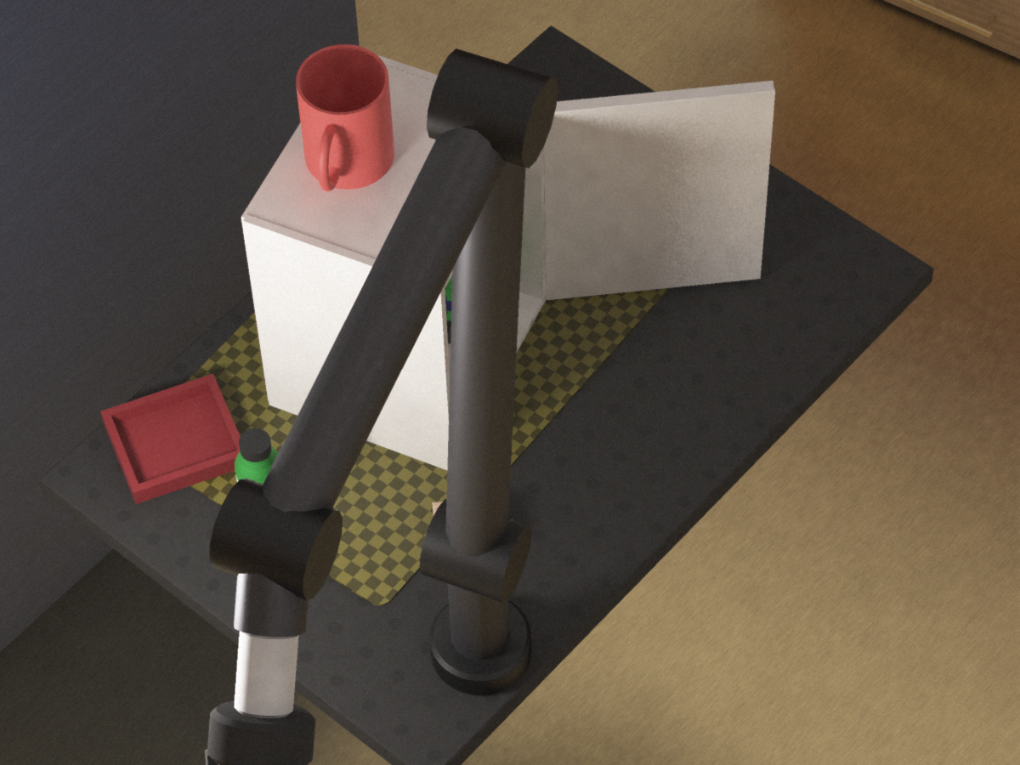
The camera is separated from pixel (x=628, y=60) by 14.3 ft.
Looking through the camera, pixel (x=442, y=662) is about 9.3 ft away.
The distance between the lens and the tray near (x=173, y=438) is 9.9 ft.
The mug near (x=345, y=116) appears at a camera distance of 9.0 ft.
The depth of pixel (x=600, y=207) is 9.8 ft.
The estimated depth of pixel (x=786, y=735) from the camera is 12.2 ft.
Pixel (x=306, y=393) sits 9.8 ft from the camera.
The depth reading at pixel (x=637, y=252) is 10.1 ft.
